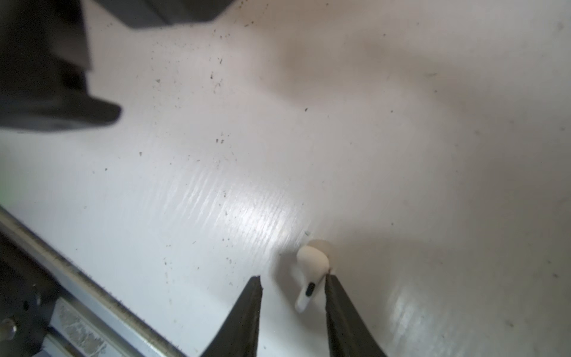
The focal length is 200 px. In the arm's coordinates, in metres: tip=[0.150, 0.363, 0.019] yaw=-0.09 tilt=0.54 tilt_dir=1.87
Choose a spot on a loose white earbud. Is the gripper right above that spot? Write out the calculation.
Loose white earbud: pixel (312, 265)
Spot straight below the gripper: (295, 277)
Gap right in the image ≈ 0.009 m
Gap up in the image ≈ 0.008 m
Image right, in the arm's axes = (cos(yaw), sin(yaw)) = (cos(-0.09), sin(-0.09)) = (0.996, -0.090)
Image up, in the arm's axes = (-sin(yaw), cos(yaw)) = (0.090, 0.996)
Move = gap right · image right + gap up · image up = 0.009 · (0.996, -0.090) + 0.008 · (0.090, 0.996) = (0.010, 0.007) m
Target = tip + move = (0.150, 0.363) + (0.010, 0.007) = (0.160, 0.370) m
Distance to move = √(0.010² + 0.007²) = 0.012 m
Lined up (within 0.02 m)? 0.012 < 0.02, so yes
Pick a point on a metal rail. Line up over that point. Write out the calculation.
Metal rail: pixel (92, 290)
Spot straight below the gripper: (295, 277)
Gap right in the image ≈ -0.141 m
Gap up in the image ≈ -0.024 m
Image right, in the arm's axes = (cos(yaw), sin(yaw)) = (cos(-0.09), sin(-0.09)) = (0.996, -0.090)
Image up, in the arm's axes = (-sin(yaw), cos(yaw)) = (0.090, 0.996)
Move = gap right · image right + gap up · image up = -0.141 · (0.996, -0.090) + (-0.024) · (0.090, 0.996) = (-0.143, -0.011) m
Target = tip + move = (0.150, 0.363) + (-0.143, -0.011) = (0.007, 0.352) m
Distance to move = √((-0.143)² + (-0.011)²) = 0.143 m
Already lined up (within 0.02 m)? 0.143 ≥ 0.02, so no
